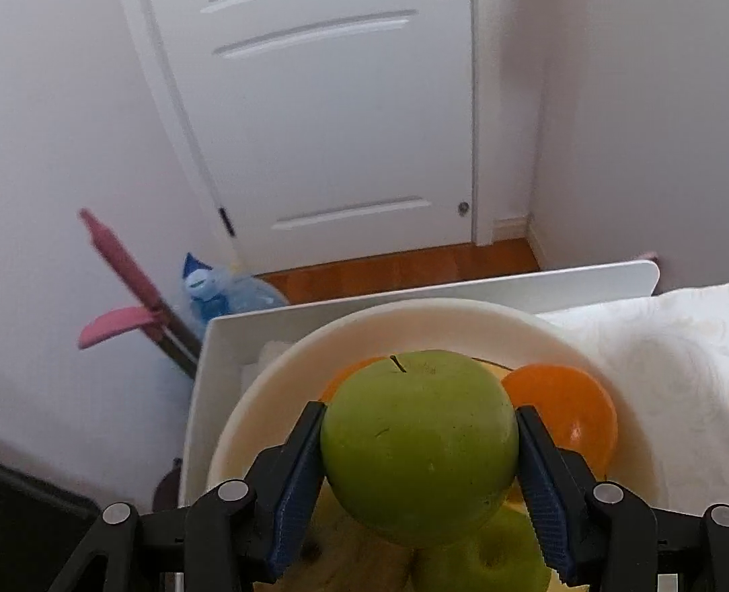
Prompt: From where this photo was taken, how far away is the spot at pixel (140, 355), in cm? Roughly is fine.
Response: Around 79 cm

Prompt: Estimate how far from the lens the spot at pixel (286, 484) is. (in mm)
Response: Around 79 mm

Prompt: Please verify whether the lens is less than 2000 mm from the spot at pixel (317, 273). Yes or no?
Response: Yes

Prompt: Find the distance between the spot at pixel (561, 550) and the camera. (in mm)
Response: Around 60 mm

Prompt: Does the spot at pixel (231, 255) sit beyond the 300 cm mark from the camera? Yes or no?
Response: No

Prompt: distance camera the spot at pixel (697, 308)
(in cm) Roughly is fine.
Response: Around 21 cm

